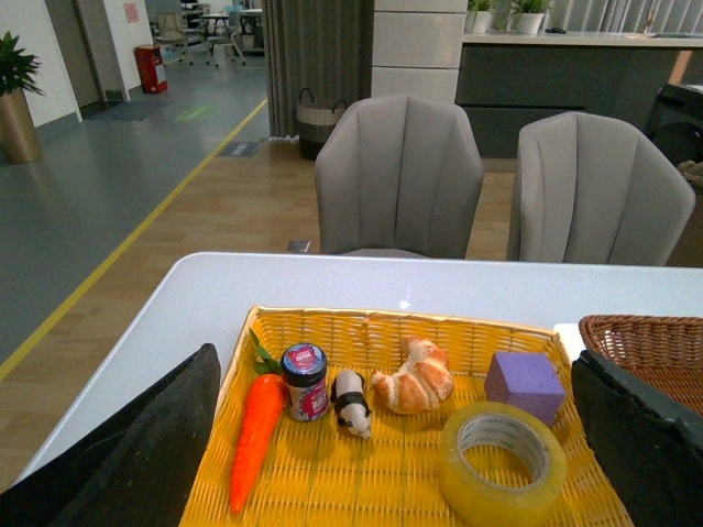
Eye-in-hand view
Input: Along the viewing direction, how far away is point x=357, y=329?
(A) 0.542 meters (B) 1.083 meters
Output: A
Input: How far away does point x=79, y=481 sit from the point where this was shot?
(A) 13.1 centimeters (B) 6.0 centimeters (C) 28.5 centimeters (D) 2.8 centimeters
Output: B
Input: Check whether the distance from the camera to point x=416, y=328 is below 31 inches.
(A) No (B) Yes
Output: B
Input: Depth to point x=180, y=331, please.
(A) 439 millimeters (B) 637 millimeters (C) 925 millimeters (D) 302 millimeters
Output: B
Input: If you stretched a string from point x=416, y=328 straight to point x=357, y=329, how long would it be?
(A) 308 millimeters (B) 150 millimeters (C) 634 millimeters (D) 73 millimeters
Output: D
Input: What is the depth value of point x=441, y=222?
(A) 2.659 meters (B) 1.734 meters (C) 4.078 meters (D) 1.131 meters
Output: D
